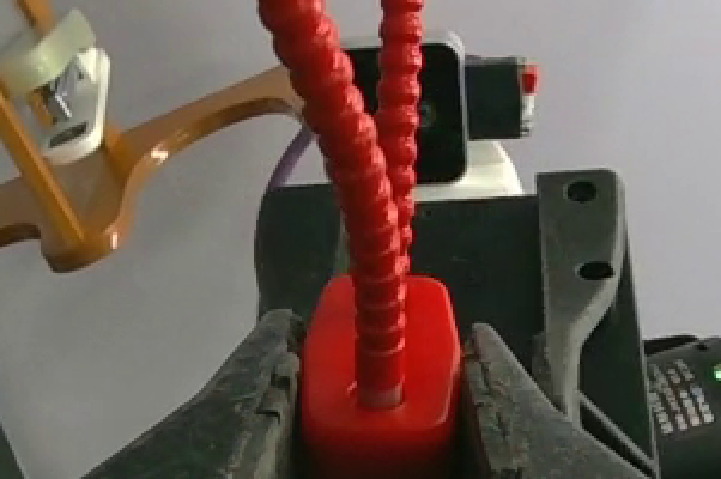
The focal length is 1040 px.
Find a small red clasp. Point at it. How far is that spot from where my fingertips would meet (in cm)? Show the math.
Where the fingertips would meet: pixel (381, 344), depth ≈ 14.9 cm
Small red clasp: pixel (377, 451), depth ≈ 11.3 cm
Ahead = object depth - fingertip depth = 11.3 - 14.9 = -3.6 cm
Right of the fingertips ≈ 0.0 cm
Down from the fingertips ≈ 0.7 cm
Total distance = √(ahead² + right² + down²) = √((-3.6)² + 0.0² + 0.7²) = 3.7 cm
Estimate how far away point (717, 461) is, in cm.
30.6
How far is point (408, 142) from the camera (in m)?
0.126
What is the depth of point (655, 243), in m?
0.705
